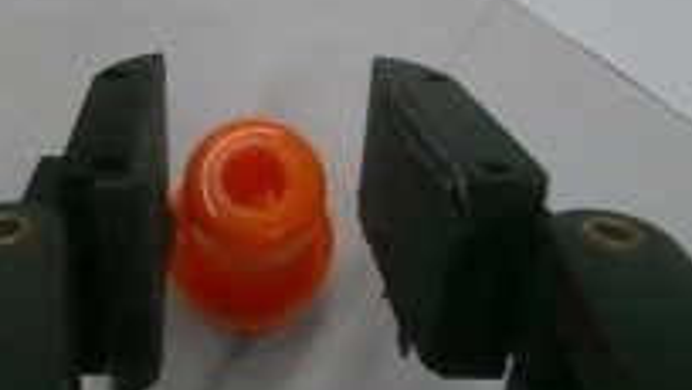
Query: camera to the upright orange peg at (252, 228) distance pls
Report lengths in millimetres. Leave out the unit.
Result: 89
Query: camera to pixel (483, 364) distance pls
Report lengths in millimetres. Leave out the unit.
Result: 84
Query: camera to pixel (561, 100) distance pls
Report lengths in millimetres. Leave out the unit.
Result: 139
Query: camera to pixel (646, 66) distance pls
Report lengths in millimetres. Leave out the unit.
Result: 144
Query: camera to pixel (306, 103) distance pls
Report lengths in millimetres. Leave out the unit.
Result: 131
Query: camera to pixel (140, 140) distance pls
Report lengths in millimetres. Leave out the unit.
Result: 80
